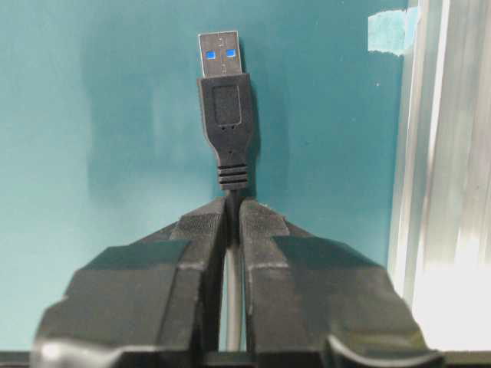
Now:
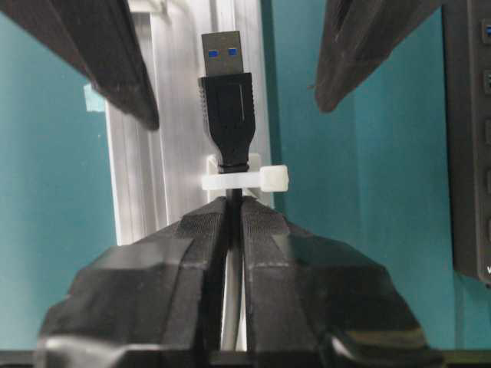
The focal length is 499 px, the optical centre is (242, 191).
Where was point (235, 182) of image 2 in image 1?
moved
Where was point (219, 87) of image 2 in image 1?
moved
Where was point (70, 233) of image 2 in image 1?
[289, 200]
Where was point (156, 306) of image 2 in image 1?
on the gripper
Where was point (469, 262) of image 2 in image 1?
out of view
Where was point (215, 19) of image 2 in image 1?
out of view
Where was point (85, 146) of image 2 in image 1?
[320, 91]
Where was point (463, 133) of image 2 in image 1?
out of view
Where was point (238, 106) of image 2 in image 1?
moved
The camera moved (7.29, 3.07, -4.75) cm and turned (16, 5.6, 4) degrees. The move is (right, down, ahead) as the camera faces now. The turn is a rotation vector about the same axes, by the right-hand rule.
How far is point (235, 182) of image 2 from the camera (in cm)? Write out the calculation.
Match in image 1: it moved, so can't triangulate
Depth ≈ 15.6 cm
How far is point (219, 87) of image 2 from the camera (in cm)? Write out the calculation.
Match in image 1: it moved, so can't triangulate
Depth ≈ 14.9 cm
